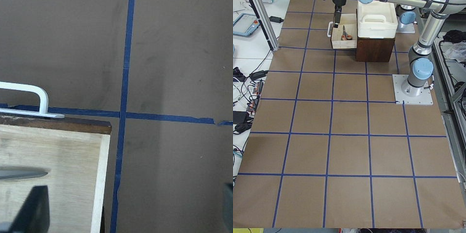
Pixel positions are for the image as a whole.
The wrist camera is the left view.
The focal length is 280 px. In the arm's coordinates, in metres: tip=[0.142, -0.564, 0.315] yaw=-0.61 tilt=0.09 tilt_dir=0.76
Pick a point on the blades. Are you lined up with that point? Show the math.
Blades: at (6, 174)
Spot straight below the gripper: (116, 119)
Gap right in the image ≈ -0.141 m
Gap up in the image ≈ -0.051 m
Image right, in the arm's axes = (cos(yaw), sin(yaw)) = (cos(-0.61), sin(-0.61)) = (0.820, -0.573)
Image up, in the arm's axes = (-sin(yaw), cos(yaw)) = (0.573, 0.820)
Move = gap right × image right + gap up × image up = -0.141 × (0.820, -0.573) + (-0.051) × (0.573, 0.820) = (-0.145, 0.039) m
Target = tip + move = (0.142, -0.564) + (-0.145, 0.039) = (-0.003, -0.525) m
Length of the move = √((-0.145)² + 0.039²) = 0.150 m
Lined up (within 0.02 m)? 0.150 ≥ 0.02, so no
